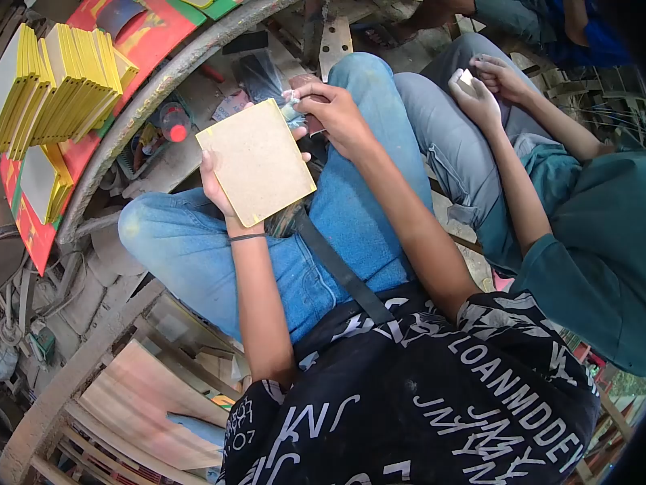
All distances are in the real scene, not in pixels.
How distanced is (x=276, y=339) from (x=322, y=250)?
0.471 ft

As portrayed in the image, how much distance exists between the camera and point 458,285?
0.28m

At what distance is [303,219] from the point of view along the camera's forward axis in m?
0.37

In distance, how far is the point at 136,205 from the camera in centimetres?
31.4

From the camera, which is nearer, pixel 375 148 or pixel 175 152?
pixel 375 148

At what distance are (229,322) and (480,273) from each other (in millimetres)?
1246

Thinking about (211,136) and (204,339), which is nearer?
(211,136)

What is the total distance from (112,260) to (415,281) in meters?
1.13

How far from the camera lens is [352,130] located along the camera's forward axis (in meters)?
0.28

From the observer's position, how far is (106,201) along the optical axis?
0.68 m

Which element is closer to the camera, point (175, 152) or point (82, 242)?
point (175, 152)

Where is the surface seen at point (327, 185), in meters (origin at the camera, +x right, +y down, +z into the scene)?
(0.007, -0.082, 0.357)

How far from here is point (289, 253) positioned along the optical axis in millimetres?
369

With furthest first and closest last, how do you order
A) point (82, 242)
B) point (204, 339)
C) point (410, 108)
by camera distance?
1. point (82, 242)
2. point (204, 339)
3. point (410, 108)

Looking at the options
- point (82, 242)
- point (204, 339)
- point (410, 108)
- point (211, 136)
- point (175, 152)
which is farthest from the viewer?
point (82, 242)

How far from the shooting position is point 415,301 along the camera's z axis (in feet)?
1.05

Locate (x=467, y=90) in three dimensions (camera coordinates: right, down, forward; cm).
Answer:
(27.1, -27.6, 33.4)

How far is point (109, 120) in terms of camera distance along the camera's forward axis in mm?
226

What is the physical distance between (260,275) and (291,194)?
4.63 inches

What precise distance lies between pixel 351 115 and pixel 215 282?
0.964ft

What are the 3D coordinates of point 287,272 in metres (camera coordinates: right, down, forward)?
(-0.052, 0.045, 0.367)

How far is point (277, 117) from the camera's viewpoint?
11.25 inches

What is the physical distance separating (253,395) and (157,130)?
628mm
